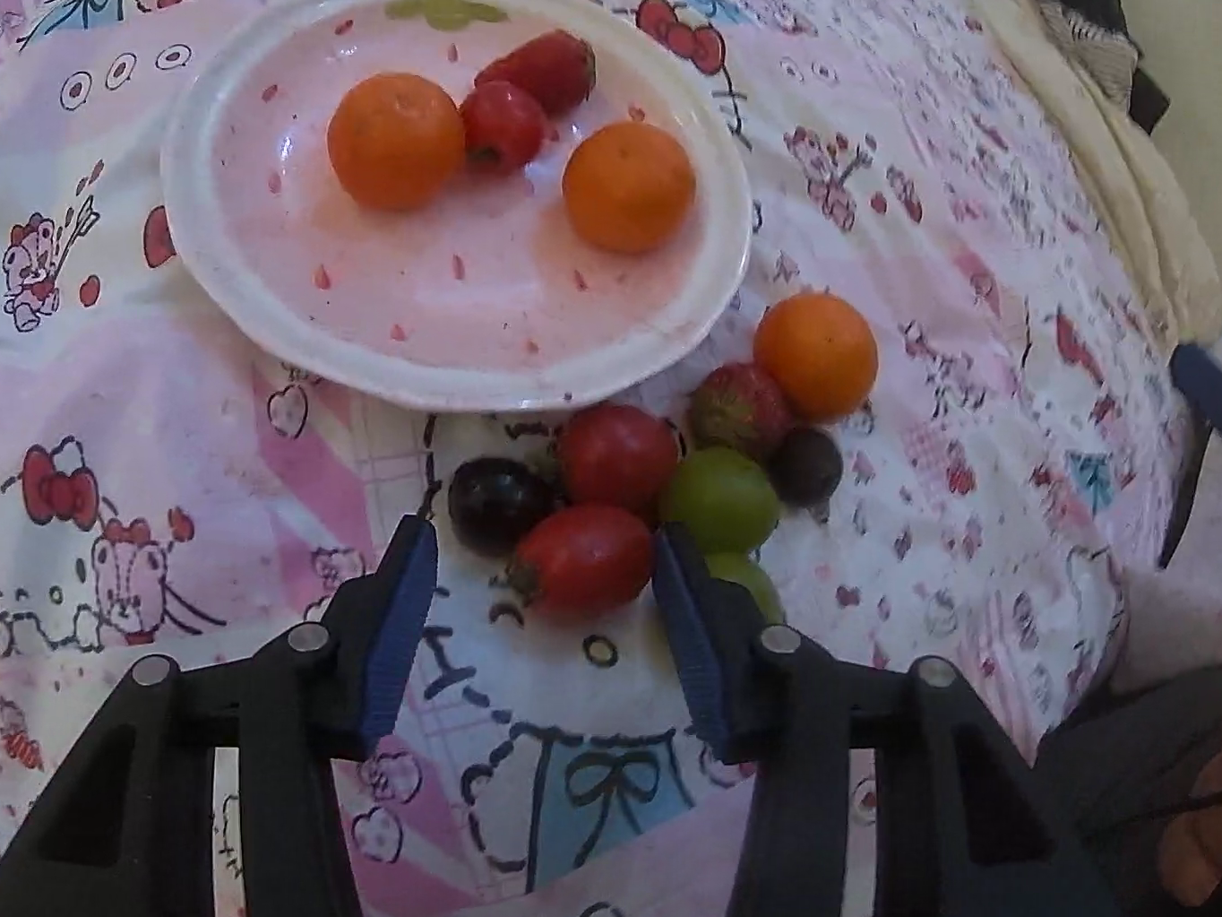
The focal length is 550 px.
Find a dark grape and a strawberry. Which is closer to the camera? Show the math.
Dark grape: pixel (494, 503), depth ≈ 13.2 cm
Strawberry: pixel (543, 68), depth ≈ 17.9 cm
Compare the depths: 13.2 < 17.9
Closer to the camera: dark grape
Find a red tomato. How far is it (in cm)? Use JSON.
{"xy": [502, 126], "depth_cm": 16.4}
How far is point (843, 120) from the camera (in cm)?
22.8
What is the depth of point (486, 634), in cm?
12.2
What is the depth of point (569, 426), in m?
0.14
